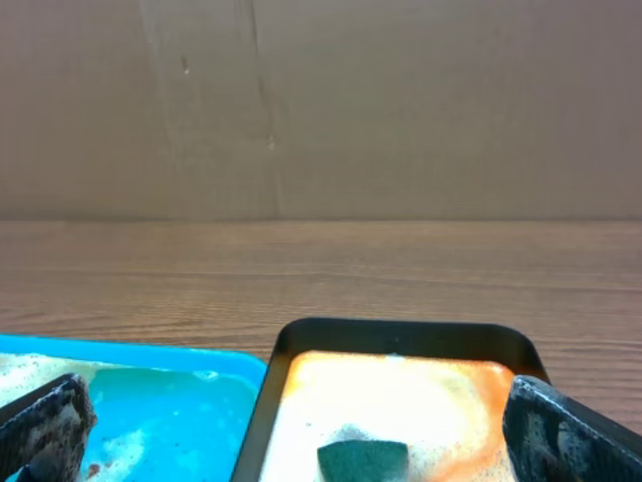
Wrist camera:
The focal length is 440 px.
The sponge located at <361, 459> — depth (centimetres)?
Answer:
25.0
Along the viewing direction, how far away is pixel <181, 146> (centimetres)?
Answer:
62.2
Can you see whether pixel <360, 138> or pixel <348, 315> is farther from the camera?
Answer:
pixel <360, 138>
